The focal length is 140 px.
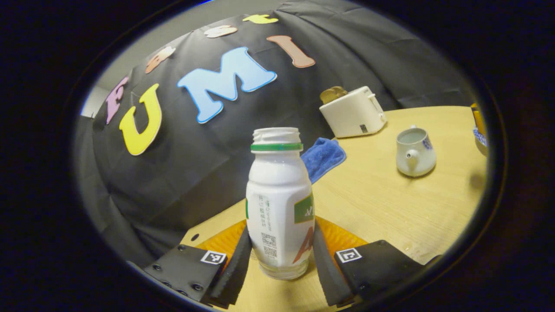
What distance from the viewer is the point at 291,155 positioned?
0.320 ft

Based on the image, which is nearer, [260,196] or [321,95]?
[260,196]

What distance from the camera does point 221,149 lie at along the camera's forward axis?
521 mm

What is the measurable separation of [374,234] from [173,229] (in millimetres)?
914

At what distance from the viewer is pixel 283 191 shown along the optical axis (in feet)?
0.287

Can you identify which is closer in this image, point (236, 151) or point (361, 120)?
point (361, 120)

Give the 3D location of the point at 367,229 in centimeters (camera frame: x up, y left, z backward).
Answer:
(-11.0, -11.9, -14.0)

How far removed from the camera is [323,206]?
25.9cm

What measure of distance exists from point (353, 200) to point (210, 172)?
20.62 inches

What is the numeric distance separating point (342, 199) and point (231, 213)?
43.0cm

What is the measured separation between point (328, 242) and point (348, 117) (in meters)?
0.484

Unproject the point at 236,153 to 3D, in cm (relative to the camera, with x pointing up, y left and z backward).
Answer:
(2.4, 17.2, -53.9)

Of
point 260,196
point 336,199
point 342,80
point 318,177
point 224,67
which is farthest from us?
point 342,80

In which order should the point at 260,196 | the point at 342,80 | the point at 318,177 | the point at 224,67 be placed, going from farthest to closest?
the point at 342,80 → the point at 224,67 → the point at 318,177 → the point at 260,196

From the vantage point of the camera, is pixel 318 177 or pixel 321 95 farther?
pixel 321 95

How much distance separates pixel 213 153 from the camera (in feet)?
1.693

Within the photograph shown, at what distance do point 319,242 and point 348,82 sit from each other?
0.832 metres

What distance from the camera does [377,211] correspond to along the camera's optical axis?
158 millimetres

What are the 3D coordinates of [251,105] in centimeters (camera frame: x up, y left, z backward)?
(24.3, 11.4, -51.4)

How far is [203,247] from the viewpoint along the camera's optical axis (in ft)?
0.230

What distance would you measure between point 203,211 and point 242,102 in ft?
1.916

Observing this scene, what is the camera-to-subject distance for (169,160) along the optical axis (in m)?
0.471

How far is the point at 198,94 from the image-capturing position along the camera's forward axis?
0.449m
